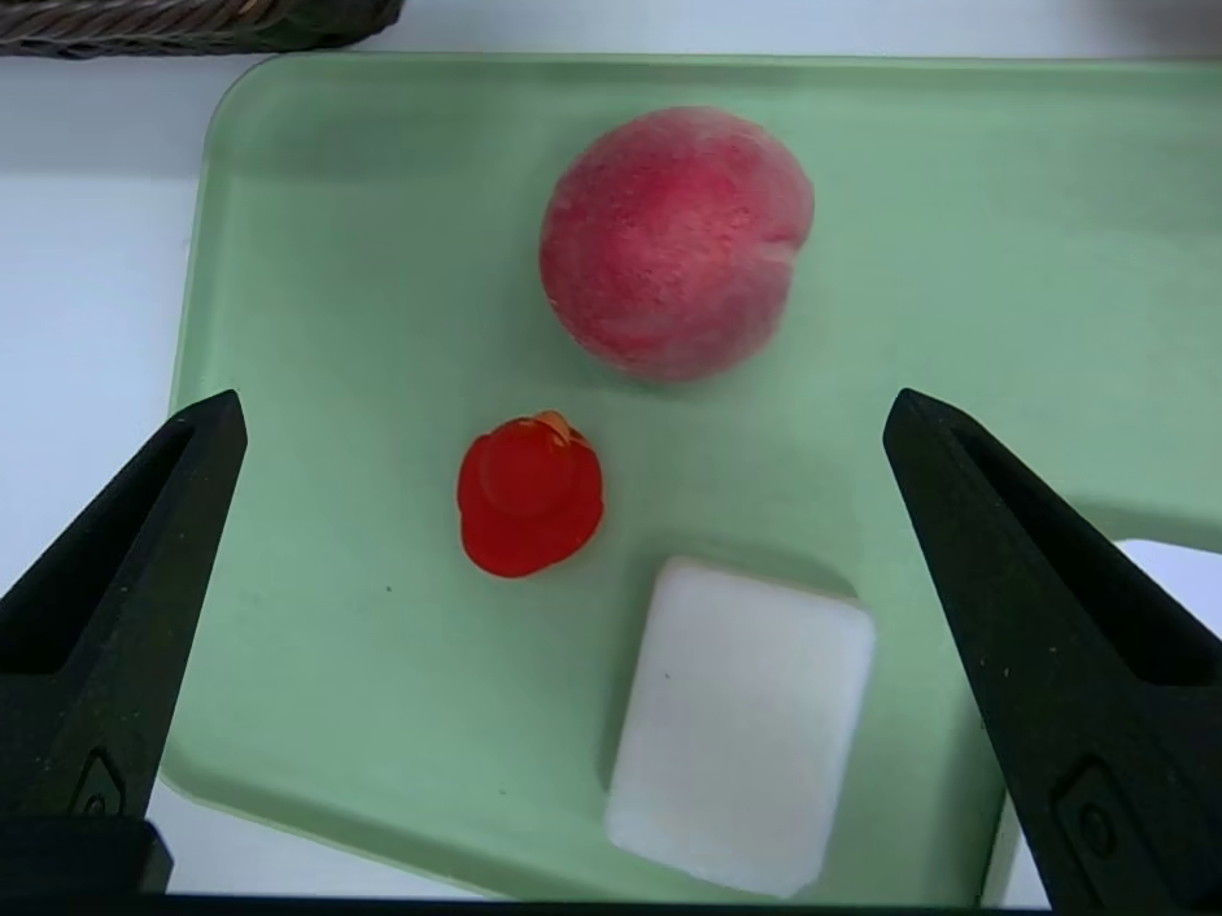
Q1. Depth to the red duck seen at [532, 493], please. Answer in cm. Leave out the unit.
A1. 24.1

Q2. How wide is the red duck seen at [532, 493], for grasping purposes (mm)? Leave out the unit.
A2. 47

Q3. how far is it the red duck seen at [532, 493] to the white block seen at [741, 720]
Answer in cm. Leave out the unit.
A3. 8.5

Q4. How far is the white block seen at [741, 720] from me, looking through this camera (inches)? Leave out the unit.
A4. 9.1

